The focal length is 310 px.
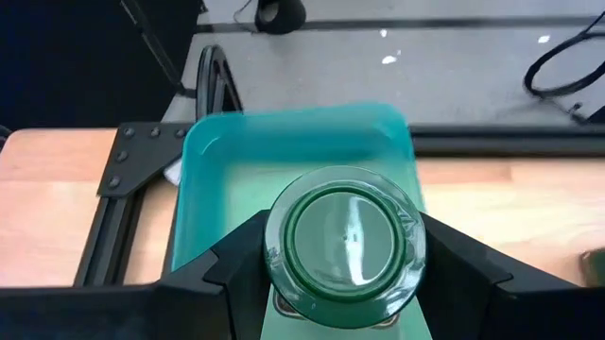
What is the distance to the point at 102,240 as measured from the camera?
0.649ft

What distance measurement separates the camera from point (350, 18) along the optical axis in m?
1.497

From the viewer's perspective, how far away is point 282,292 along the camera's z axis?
2.90 inches

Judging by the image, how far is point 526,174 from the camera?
227 millimetres

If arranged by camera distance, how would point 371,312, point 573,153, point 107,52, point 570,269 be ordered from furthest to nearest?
point 107,52, point 573,153, point 570,269, point 371,312

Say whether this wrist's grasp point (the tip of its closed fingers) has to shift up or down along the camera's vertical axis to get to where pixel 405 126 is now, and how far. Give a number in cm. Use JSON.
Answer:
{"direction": "up", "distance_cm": 4.5}

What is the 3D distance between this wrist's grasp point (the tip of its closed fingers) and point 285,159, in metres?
0.110

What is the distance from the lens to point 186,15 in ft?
4.498

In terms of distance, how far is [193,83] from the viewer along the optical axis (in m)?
1.350

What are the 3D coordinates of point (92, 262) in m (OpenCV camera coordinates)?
(-0.135, 0.057, 0.192)

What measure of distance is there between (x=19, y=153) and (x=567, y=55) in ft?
5.836

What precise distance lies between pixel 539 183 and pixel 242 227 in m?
0.234

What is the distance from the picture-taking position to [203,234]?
0.596 ft

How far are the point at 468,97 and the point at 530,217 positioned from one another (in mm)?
1215

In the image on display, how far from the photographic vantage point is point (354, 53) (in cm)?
139.8

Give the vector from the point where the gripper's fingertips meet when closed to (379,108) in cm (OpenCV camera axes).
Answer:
(3.3, -5.6, 6.7)

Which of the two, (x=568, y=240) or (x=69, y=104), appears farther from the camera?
(x=69, y=104)

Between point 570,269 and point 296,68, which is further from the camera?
point 296,68

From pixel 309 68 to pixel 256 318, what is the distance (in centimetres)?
138.9

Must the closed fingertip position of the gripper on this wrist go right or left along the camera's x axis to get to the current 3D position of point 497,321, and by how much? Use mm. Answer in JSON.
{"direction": "right", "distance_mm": 25}

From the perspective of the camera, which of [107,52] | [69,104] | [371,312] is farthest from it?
[107,52]

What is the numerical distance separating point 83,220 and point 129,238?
4.5 cm

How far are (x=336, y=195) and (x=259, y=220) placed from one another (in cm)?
2.6

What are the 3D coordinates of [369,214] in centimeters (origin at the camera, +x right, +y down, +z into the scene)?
(1.7, 1.1, 8.0)

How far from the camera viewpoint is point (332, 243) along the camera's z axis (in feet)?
0.253

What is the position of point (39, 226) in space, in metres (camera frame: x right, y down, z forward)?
(-0.196, 0.039, 0.224)

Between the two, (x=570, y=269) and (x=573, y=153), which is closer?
(x=570, y=269)
